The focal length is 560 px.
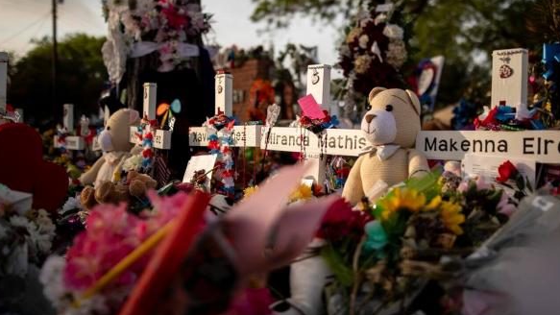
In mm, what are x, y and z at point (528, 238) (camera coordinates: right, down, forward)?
(714, 233, 1584)

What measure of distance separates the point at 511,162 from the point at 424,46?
51.4 ft

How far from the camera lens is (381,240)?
67.7 inches

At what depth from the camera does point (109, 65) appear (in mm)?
6139

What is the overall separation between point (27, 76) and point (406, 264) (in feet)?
91.9

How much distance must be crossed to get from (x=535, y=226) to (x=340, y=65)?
16.7ft

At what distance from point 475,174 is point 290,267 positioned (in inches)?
41.2

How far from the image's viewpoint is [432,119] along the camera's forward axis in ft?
30.0

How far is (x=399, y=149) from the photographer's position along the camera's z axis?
2.89 meters

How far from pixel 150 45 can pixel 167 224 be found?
15.6 feet

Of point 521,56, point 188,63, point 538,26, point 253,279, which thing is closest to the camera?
point 253,279

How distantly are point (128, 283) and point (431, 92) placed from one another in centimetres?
939

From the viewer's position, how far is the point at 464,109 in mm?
9462

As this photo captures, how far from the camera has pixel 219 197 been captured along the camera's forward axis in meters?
2.74

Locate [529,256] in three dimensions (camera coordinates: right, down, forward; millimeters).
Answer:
(644, 256, 1424)

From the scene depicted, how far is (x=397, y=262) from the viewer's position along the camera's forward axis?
169 cm

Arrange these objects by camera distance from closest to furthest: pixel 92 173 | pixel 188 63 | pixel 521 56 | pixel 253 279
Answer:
1. pixel 253 279
2. pixel 521 56
3. pixel 92 173
4. pixel 188 63

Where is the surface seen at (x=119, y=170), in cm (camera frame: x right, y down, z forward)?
(-139, 11, 491)

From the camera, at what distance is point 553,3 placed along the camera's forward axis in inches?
144

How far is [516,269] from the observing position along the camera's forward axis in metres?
1.43

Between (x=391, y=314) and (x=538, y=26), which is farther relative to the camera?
(x=538, y=26)

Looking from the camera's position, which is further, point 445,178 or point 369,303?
point 445,178

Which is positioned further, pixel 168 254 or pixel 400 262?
pixel 400 262
